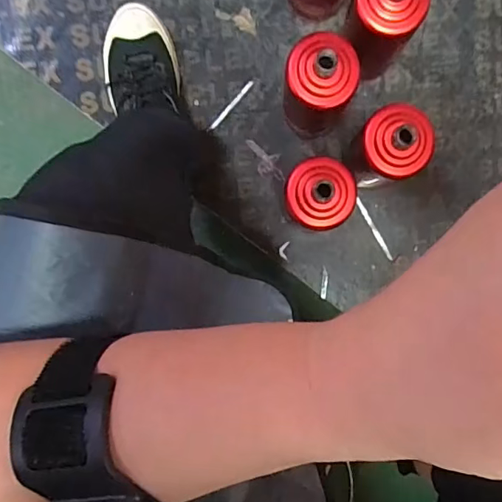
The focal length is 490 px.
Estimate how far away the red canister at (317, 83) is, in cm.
60.8
